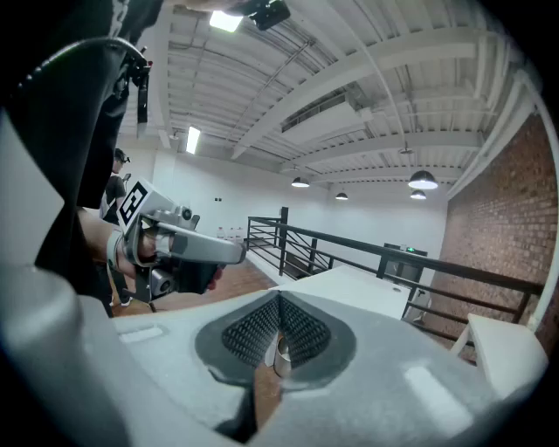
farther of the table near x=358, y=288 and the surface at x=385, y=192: the surface at x=385, y=192
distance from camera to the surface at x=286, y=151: 3.59 metres
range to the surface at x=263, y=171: 4.34 metres
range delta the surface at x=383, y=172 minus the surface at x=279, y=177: -1.29 metres
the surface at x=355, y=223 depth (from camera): 5.69 metres
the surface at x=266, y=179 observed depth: 4.45 metres
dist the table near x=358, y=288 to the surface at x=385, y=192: 5.79 metres
